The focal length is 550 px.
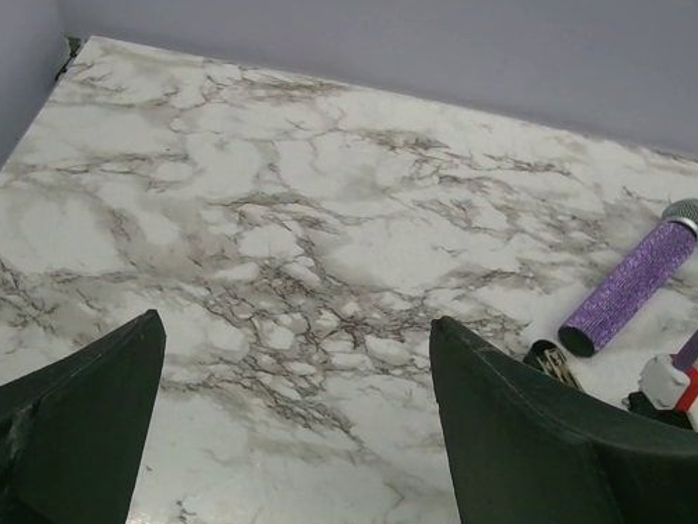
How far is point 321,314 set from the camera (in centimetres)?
47.1

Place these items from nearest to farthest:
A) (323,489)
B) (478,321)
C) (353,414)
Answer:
1. (323,489)
2. (353,414)
3. (478,321)

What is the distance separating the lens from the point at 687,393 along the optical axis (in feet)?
0.803

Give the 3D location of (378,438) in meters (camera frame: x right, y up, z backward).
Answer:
(0.022, -0.135, -0.420)

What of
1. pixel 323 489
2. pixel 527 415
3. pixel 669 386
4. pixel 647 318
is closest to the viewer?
pixel 527 415

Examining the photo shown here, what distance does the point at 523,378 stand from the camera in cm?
9.9

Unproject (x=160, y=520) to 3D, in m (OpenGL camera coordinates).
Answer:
(-0.127, -0.174, -0.360)

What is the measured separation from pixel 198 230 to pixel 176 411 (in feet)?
0.563

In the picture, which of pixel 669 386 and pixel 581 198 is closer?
pixel 669 386

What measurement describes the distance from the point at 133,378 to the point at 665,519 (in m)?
0.105

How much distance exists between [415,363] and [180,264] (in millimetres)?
221

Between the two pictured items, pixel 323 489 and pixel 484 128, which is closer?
pixel 323 489

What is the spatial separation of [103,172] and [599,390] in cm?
49.7

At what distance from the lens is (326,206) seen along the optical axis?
0.541 metres

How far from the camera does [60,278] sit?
0.446m

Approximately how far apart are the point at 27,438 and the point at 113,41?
2.187 feet

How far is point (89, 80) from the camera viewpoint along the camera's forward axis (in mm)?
587

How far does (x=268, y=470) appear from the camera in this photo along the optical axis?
0.391m

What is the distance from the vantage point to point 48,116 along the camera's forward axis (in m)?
0.547

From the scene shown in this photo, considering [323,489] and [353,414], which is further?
[353,414]

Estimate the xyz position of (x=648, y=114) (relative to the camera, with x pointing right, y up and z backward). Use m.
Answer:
(0.353, 0.174, -0.658)

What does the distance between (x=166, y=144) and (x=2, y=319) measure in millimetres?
233

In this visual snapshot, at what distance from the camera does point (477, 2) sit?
573 mm
